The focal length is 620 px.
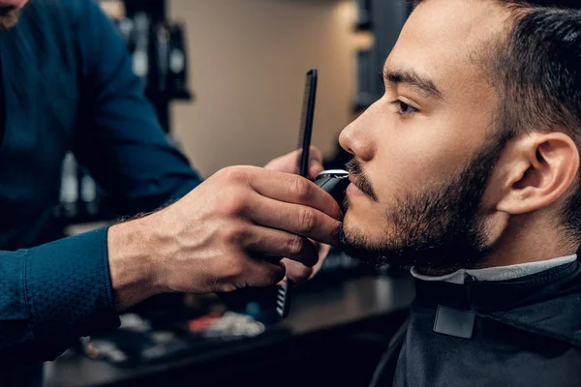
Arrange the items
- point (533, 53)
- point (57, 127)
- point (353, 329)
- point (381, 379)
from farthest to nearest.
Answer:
point (353, 329) → point (57, 127) → point (381, 379) → point (533, 53)

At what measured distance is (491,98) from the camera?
1125 mm

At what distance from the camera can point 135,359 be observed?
7.38ft

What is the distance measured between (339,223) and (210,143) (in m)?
2.71

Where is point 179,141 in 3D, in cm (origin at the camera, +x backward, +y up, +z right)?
(-358, 30, -64)

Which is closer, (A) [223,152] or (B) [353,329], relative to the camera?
(B) [353,329]

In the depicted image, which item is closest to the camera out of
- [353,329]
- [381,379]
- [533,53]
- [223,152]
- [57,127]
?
[533,53]

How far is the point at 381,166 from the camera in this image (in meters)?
1.18

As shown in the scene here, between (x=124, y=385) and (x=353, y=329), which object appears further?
(x=353, y=329)

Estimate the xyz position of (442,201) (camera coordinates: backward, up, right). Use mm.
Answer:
(-1161, -15, 283)

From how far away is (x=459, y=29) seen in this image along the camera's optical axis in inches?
45.0

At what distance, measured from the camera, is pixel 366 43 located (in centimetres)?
459

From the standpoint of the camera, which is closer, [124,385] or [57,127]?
[57,127]

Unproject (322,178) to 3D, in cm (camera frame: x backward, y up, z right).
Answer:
(-121, 3, 6)

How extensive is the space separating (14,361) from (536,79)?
42.7 inches

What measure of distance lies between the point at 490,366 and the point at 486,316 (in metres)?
0.09

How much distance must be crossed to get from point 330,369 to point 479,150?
6.55 ft

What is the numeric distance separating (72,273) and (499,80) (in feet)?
2.77

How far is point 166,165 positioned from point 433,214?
2.59ft

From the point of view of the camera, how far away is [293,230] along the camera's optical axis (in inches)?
41.3

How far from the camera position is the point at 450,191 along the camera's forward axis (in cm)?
115

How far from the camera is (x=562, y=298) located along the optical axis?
1.11m

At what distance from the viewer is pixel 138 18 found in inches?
110
